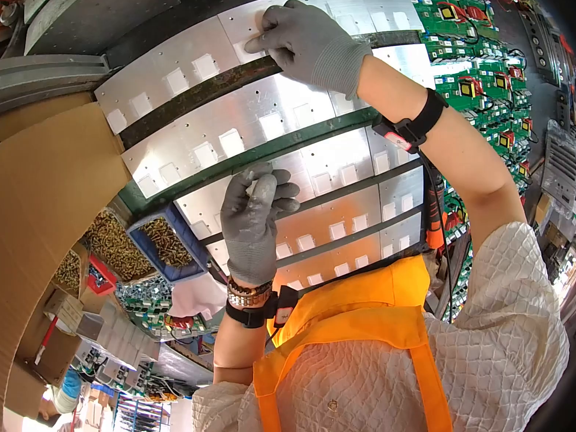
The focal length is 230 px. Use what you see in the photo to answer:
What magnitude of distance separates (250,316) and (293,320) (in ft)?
0.68

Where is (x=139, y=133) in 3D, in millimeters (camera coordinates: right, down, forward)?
(-229, -129, 281)

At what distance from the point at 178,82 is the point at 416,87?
291mm

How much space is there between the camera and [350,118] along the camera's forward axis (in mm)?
324

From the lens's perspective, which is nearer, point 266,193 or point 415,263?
point 266,193

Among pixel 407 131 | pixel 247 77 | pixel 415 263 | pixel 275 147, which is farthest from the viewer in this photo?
pixel 415 263

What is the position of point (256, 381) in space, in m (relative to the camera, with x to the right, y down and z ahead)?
(-0.032, 0.204, 0.223)

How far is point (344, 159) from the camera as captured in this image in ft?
1.10

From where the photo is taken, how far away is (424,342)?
169mm

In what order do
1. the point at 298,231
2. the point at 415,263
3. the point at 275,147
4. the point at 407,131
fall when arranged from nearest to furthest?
the point at 407,131 → the point at 275,147 → the point at 298,231 → the point at 415,263

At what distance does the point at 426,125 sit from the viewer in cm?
19.4

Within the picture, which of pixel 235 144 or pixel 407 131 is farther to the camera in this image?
pixel 235 144

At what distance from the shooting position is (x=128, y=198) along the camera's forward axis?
0.33 meters

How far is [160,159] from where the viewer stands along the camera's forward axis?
289mm

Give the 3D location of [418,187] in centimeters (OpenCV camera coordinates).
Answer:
(25.5, -5.3, 38.5)

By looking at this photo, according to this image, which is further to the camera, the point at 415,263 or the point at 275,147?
the point at 415,263

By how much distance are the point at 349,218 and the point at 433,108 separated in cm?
24.7

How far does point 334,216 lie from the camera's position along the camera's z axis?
387 millimetres

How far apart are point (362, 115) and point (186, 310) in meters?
0.53

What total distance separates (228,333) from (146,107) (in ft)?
1.16

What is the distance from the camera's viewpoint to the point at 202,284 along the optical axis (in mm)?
479

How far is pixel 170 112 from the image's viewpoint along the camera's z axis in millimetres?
279

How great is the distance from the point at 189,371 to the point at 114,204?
85.7 cm
